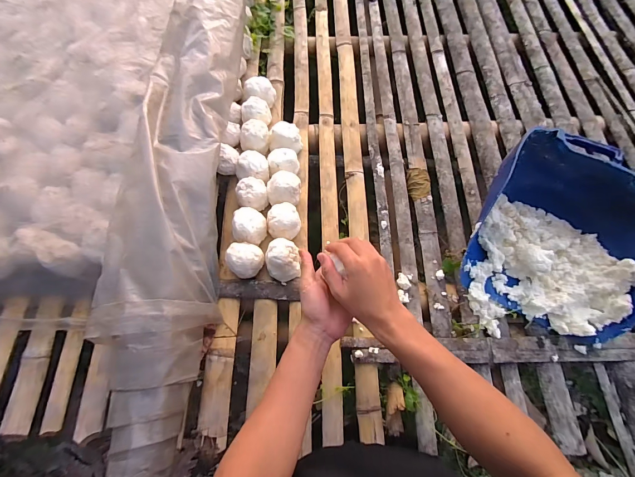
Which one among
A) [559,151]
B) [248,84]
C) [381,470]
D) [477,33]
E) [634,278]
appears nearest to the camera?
[381,470]

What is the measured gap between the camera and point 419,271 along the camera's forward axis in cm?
64.7

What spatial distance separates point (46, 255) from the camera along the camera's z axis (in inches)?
22.79

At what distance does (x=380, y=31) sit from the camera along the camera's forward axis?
954 mm

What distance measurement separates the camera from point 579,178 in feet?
2.036

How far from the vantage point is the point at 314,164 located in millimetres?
798

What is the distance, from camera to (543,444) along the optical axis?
13.17 inches

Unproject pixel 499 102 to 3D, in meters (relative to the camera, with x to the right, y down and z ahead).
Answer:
(0.470, -0.350, 0.815)

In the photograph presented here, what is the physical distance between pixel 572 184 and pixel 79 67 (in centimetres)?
118.1

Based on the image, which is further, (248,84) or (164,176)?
(248,84)

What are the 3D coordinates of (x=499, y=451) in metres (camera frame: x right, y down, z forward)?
(0.194, 0.227, 0.336)

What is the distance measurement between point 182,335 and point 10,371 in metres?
0.337

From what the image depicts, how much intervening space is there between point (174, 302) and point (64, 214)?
326 millimetres

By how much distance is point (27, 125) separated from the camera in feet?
2.367

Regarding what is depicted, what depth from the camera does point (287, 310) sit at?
618mm

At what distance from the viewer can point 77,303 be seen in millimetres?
627

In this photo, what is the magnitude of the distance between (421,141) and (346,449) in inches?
26.28

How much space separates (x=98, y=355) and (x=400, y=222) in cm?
63.7

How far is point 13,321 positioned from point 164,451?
410mm

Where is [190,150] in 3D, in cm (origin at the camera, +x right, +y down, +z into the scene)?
(-25.3, -17.6, 62.9)

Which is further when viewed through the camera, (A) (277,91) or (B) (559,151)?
(A) (277,91)

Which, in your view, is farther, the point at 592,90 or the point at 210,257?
the point at 592,90

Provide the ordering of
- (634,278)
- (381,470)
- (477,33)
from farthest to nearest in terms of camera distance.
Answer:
1. (477,33)
2. (634,278)
3. (381,470)
